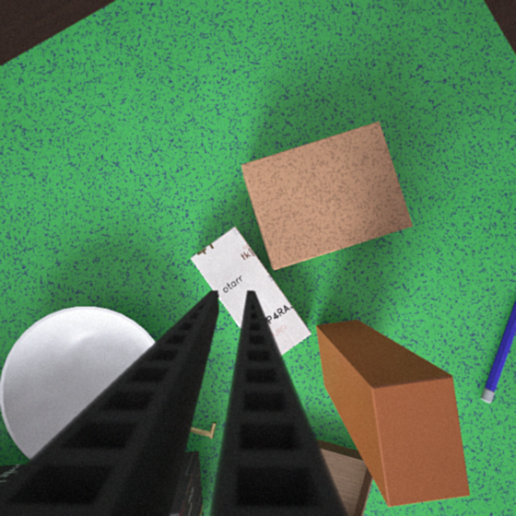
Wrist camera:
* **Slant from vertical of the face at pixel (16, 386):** 31°
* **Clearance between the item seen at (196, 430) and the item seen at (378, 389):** 116 millimeters
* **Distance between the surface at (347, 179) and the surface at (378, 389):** 178 millimeters
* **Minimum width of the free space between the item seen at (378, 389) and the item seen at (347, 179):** 69 millimeters
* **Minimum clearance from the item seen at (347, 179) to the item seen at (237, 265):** 6 millimeters
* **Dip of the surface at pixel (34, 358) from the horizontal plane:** 50°
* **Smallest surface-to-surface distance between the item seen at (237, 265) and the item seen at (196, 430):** 83 millimeters
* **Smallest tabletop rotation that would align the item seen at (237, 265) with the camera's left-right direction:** 55°
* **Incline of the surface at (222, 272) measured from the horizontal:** 0°
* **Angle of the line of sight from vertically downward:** 1°
